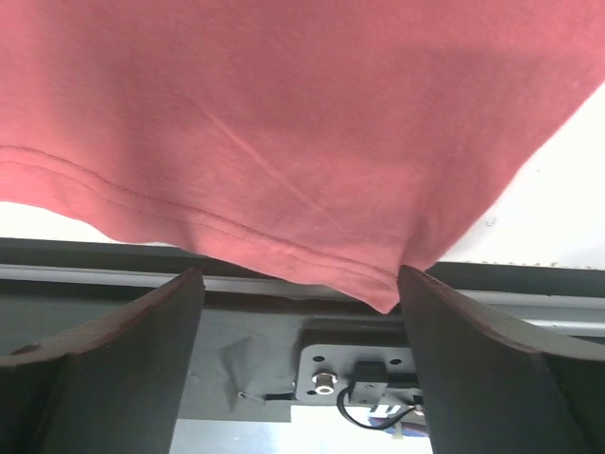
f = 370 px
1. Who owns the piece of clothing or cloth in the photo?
I can't tell who owns it from the photo.
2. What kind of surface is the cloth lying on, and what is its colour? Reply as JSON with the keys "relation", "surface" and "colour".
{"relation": "on", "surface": "flat surface", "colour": "white"}
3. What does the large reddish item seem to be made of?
It seems to be made of soft woven or knitted fabric.
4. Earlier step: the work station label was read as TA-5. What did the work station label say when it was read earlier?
The work station label said TA-5.
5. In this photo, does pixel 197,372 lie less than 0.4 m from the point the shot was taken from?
yes
